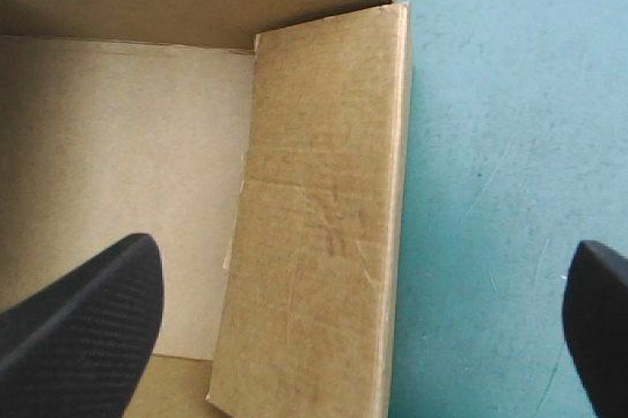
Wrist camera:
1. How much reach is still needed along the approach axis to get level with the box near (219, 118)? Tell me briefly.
The box near (219, 118) is 20.7cm ahead.
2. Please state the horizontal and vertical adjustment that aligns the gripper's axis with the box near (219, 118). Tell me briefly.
It's 8.2cm left and 3.9cm down in the gripper's frame.
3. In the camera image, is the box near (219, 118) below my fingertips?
No.
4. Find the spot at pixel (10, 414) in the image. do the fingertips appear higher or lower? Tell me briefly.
In the image, the fingertips appear higher than the spot at pixel (10, 414).
